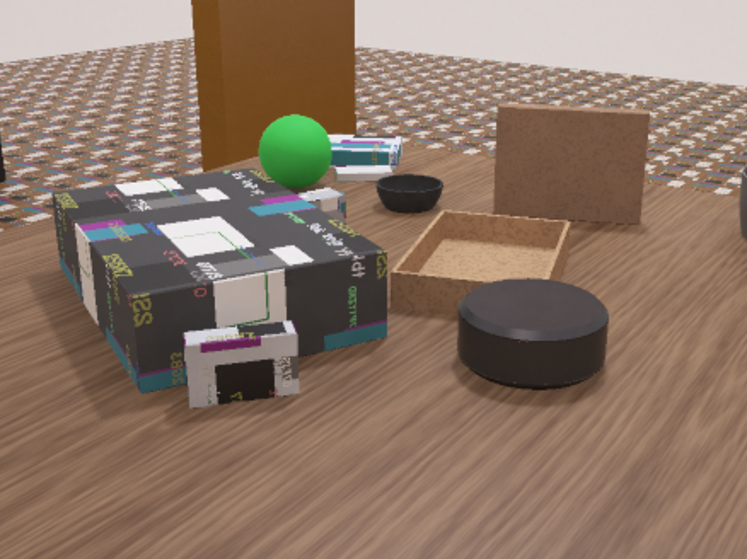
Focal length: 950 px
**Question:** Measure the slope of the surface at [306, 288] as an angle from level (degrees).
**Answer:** 90

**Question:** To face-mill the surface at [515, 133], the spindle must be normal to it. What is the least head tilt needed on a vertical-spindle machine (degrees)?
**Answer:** 90

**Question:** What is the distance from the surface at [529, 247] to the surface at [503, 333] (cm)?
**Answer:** 22.6

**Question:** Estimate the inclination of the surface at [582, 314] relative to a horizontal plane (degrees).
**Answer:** 1

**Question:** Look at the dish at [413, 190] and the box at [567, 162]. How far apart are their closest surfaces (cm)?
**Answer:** 4.6

